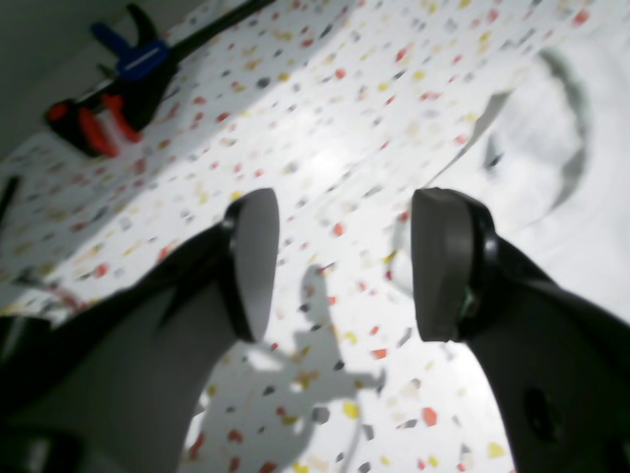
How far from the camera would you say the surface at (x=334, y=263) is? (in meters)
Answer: 0.323 meters.
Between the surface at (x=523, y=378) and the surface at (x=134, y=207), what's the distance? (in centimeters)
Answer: 40.6 centimeters.
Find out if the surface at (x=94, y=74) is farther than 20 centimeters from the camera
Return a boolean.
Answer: True
